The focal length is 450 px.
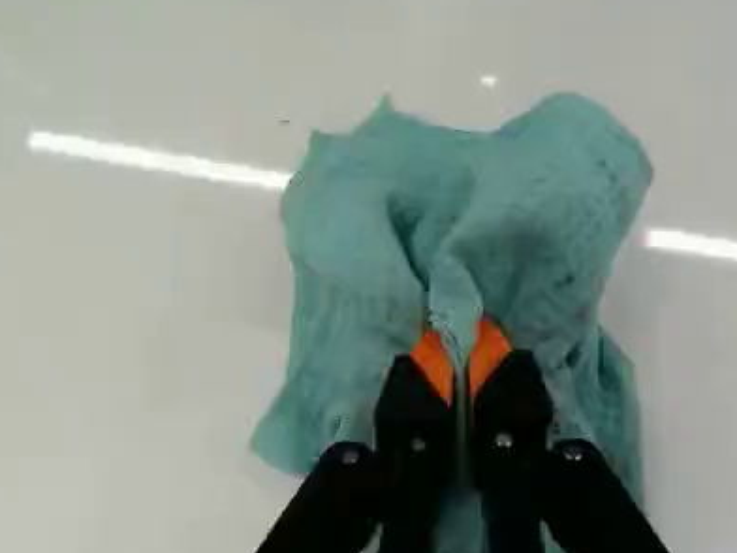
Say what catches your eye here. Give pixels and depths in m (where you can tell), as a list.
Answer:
- green towel (508, 219)
- white counter (123, 360): 0.254 m

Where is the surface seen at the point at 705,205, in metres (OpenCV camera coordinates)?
(0.181, -0.038, 0.211)

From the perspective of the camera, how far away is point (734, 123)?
0.220 m

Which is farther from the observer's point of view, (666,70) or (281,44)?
(281,44)

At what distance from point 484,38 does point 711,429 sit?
0.253 metres

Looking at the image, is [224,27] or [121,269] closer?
[121,269]

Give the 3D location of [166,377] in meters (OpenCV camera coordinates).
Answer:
(-0.097, 0.049, 0.246)

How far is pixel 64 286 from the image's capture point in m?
0.273

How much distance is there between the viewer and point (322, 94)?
0.279 metres

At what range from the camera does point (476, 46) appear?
0.883 feet

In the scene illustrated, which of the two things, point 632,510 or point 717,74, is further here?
point 717,74

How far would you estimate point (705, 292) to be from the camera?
0.652 feet

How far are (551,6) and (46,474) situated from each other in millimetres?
378

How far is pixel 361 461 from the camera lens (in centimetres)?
12.5

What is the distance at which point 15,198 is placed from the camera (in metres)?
0.298

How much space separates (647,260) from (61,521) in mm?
308

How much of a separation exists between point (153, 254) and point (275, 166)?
0.080 meters

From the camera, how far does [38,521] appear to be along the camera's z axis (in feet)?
0.783
